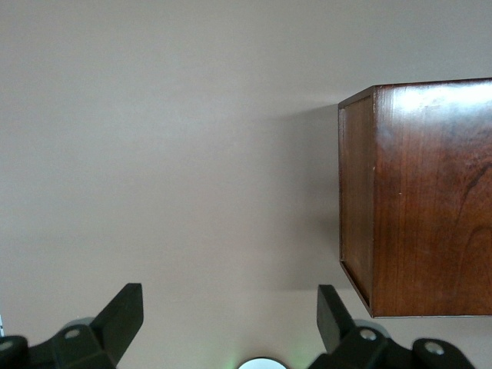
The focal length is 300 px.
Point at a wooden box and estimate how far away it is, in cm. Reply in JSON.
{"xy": [419, 197], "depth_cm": 42.0}
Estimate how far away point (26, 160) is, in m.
0.671
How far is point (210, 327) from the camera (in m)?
0.708
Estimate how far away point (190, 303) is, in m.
0.702
